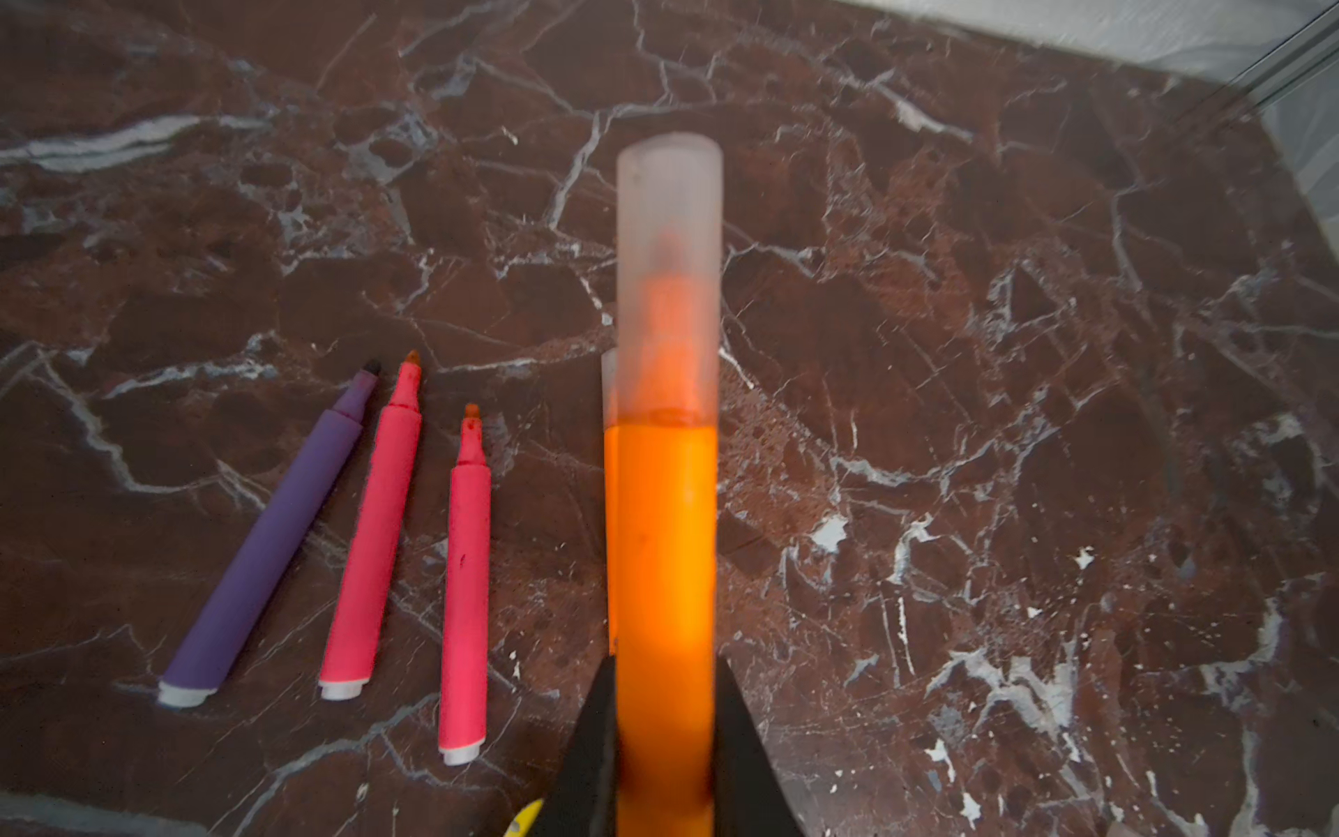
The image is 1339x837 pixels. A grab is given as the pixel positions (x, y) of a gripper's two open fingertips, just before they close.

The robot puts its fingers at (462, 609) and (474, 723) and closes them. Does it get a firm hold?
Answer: No

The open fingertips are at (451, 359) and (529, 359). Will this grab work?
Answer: No

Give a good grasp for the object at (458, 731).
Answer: [[420, 570], [519, 561]]

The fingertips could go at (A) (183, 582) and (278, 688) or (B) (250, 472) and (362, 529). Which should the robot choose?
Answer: A

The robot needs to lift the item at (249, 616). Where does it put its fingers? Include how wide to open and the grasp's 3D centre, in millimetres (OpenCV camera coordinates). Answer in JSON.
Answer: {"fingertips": [[251, 513], [330, 543]], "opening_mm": 30, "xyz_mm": [-142, 39, 177]}

